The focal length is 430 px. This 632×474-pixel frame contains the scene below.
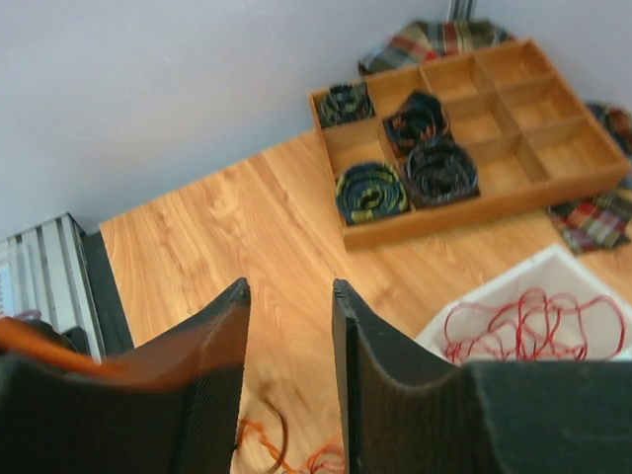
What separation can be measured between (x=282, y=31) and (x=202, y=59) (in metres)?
0.125

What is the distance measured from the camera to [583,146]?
56.5cm

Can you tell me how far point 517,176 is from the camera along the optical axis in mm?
565

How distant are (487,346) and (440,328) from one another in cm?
8.1

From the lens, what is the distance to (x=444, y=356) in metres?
0.415

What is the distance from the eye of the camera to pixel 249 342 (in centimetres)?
48.6

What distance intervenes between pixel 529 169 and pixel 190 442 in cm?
57.7

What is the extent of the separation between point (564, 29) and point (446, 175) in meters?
0.302

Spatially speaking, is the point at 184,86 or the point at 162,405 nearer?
the point at 162,405

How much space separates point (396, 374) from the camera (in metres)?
0.068

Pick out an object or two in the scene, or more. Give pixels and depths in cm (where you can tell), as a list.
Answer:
- white bin (537, 281): 43.4 cm
- blurred orange strand (31, 344)

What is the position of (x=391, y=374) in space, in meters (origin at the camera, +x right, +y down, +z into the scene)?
(0.012, 0.022, 0.067)

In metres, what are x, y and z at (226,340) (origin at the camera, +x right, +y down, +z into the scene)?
(-0.023, 0.026, 0.107)

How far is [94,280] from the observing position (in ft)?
1.878

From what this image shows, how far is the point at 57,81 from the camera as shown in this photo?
51.2cm

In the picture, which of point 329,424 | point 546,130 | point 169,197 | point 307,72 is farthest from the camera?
point 307,72

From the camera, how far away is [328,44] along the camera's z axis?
26.20 inches

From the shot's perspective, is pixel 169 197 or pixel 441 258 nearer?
pixel 441 258
